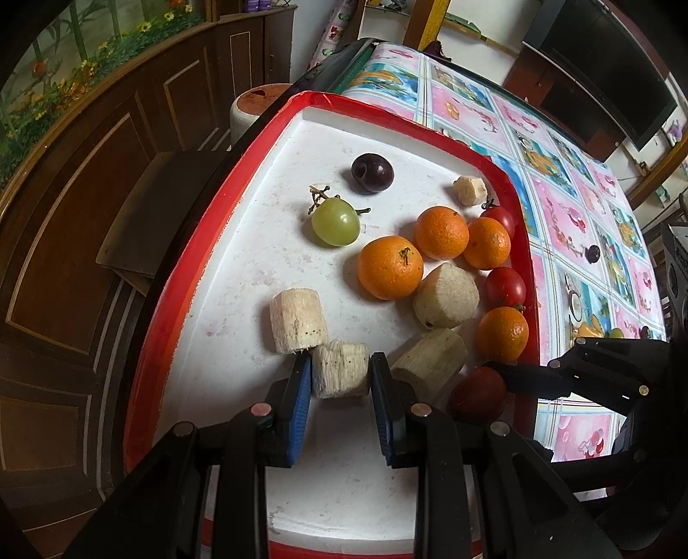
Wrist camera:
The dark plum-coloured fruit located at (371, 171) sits 15.5 cm from the camera.
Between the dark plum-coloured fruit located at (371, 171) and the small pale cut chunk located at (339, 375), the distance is 12.3 cm.
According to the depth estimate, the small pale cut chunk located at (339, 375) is 10.2 cm from the camera.
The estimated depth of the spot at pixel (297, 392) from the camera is 8.7 cm.
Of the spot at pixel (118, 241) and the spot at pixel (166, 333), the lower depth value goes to the spot at pixel (166, 333).
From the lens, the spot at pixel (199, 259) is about 11.6 cm away.
